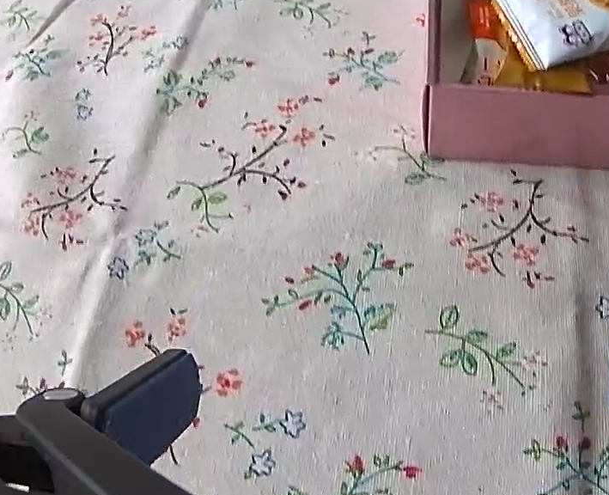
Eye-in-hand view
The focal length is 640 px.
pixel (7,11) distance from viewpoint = 39.2 centimeters
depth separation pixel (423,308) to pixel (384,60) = 7.4 centimeters
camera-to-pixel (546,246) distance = 24.7 centimeters
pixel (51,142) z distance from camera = 31.7 centimeters
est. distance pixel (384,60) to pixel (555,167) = 10.5 centimeters
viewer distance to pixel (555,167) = 26.8 centimeters
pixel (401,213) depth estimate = 26.6 centimeters
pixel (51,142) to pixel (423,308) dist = 21.0 centimeters
